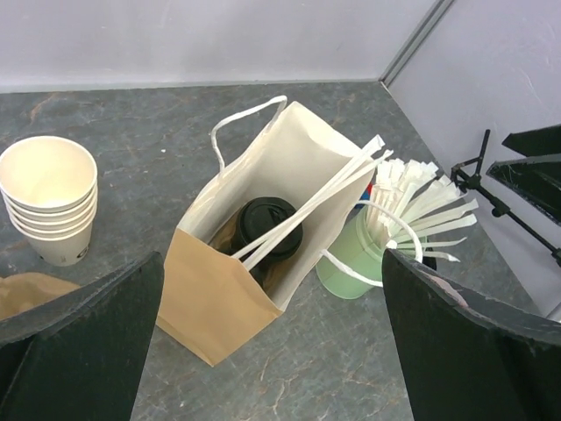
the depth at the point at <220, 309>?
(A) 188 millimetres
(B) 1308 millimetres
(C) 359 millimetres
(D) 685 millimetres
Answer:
C
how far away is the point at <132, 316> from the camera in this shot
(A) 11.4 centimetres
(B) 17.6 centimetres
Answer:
A
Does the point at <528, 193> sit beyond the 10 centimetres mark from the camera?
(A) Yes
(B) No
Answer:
A
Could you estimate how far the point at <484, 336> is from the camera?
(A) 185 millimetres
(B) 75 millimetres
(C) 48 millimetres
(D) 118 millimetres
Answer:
B
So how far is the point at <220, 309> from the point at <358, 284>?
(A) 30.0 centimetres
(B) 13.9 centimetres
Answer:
A
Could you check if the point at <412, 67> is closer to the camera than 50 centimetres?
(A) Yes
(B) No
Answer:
B
